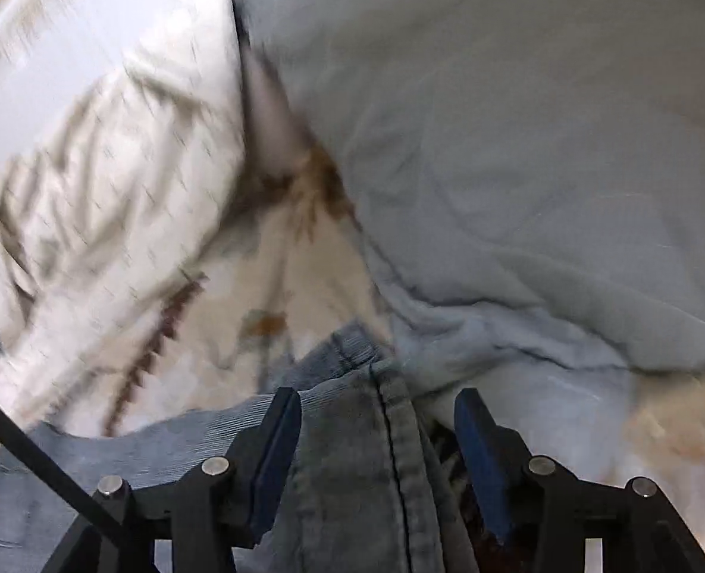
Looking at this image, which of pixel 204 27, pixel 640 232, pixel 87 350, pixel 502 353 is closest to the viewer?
pixel 640 232

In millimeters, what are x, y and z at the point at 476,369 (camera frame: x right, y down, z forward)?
(51, 35, 143)

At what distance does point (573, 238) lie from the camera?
122mm

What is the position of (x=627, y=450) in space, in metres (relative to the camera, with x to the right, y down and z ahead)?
(0.106, 0.063, 0.101)

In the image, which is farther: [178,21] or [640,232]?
[178,21]

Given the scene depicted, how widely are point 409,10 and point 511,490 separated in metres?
0.228

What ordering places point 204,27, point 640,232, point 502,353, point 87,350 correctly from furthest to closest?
point 87,350, point 204,27, point 502,353, point 640,232

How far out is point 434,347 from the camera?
15.6 centimetres

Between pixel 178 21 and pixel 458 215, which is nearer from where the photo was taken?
pixel 458 215

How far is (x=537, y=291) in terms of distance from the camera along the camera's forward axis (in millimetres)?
136

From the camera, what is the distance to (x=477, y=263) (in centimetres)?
14.9

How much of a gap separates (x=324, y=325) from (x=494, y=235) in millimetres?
108

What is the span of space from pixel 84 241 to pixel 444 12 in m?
0.470

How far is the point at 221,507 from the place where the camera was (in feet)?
0.210

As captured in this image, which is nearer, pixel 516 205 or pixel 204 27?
pixel 516 205

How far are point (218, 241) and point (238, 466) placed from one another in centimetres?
32.1

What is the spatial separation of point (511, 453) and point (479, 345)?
0.239ft

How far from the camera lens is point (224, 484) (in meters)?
0.070

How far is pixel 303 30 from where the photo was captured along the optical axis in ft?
0.704

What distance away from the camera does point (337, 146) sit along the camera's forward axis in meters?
0.204

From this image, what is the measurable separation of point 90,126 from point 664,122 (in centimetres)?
58.5

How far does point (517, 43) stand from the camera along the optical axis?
5.22 inches

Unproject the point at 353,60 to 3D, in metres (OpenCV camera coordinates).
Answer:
(-0.002, -0.133, 0.186)
